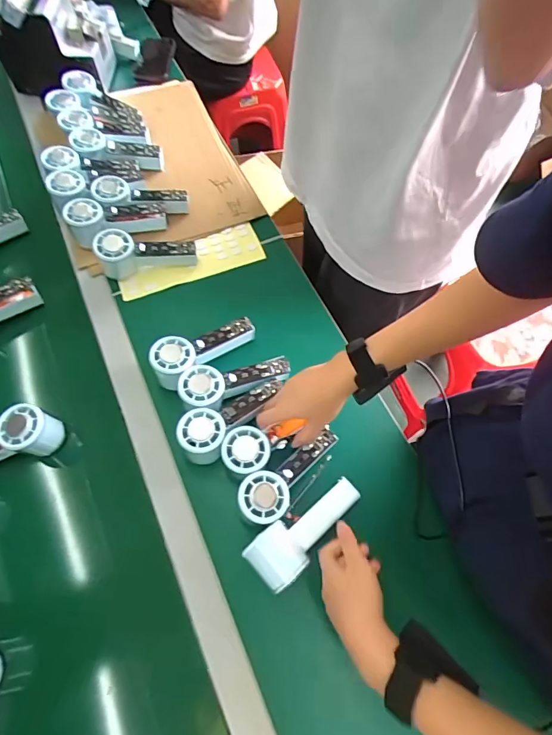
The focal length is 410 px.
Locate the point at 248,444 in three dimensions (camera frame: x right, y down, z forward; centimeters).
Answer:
(-3.3, 9.1, 49.2)

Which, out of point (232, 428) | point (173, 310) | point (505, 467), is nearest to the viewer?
point (505, 467)

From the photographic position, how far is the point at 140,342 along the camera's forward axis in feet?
1.995

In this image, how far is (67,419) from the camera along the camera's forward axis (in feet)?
3.118

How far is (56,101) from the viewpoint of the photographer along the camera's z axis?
2.350ft

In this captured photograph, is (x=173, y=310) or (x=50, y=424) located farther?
(x=173, y=310)

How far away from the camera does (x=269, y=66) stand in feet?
4.017

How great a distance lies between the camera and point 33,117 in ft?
2.549

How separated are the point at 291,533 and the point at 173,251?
0.433m

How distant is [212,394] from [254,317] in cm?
17.2

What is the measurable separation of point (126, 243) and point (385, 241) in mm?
372

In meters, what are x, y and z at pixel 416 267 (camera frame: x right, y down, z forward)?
(0.210, -0.149, 0.615)

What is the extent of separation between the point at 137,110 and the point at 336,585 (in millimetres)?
814

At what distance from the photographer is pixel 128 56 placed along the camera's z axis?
0.841 meters

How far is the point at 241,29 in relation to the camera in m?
1.067

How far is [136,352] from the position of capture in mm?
597

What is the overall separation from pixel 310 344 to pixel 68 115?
56.8cm

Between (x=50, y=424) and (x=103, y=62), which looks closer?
(x=50, y=424)

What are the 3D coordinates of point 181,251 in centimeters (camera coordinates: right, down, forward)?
(-14.4, -17.6, 62.8)

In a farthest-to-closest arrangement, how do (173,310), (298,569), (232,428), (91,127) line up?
(91,127) > (173,310) > (232,428) > (298,569)

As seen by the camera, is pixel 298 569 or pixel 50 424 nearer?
pixel 298 569

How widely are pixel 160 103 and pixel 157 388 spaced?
57.6 centimetres

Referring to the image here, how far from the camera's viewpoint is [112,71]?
810 mm
